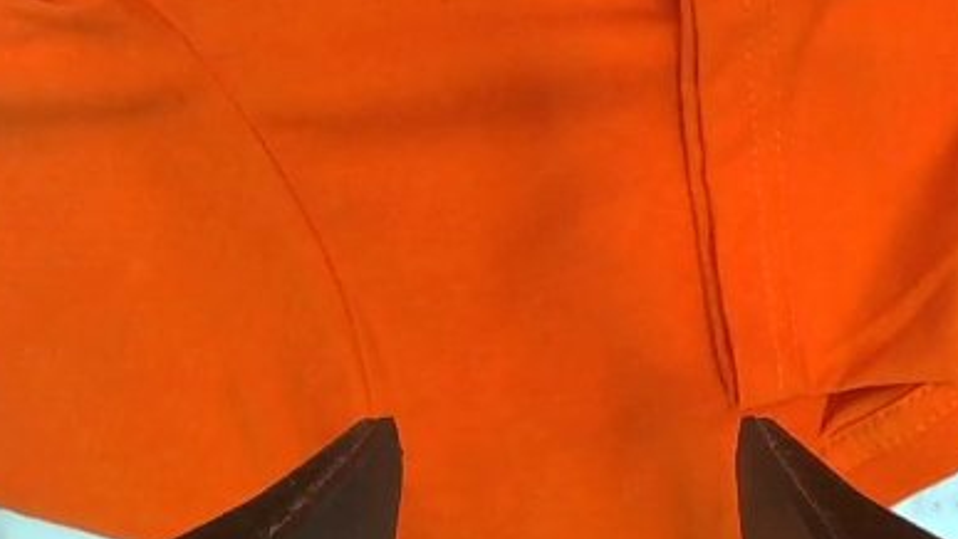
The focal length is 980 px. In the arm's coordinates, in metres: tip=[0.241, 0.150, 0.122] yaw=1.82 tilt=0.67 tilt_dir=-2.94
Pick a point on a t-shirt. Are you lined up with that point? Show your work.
T-shirt: at (568, 97)
Spot straight below the gripper: (563, 309)
Offset right in the picture: about 0.001 m
Offset up in the picture: about 0.054 m
Picture right, in the arm's axes = (cos(yaw), sin(yaw)) = (cos(1.82), sin(1.82)) = (-0.247, 0.969)
Picture up, in the arm's axes = (-sin(yaw), cos(yaw)) = (-0.969, -0.247)
Move = offset right * picture right + offset up * picture up = 0.001 * (-0.247, 0.969) + 0.054 * (-0.969, -0.247) = (-0.053, -0.012) m
New position = tip + move = (0.241, 0.150) + (-0.053, -0.012) = (0.188, 0.138) m
Length of the move = sqrt((-0.053)^2 + (-0.012)^2) = 0.054 m
Lined up (within 0.02 m)? 0.054 >= 0.02, so no
